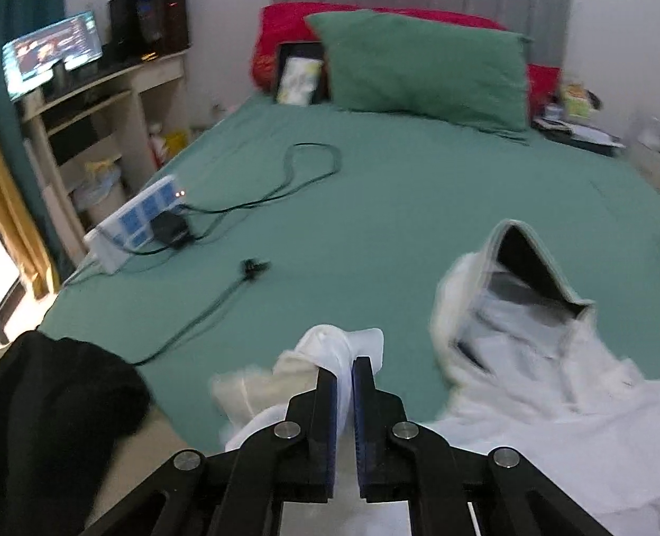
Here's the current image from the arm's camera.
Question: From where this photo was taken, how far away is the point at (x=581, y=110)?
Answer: 81.5 cm

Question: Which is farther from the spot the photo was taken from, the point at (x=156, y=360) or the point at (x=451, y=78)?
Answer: the point at (x=451, y=78)

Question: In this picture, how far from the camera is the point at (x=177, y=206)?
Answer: 48.9 cm

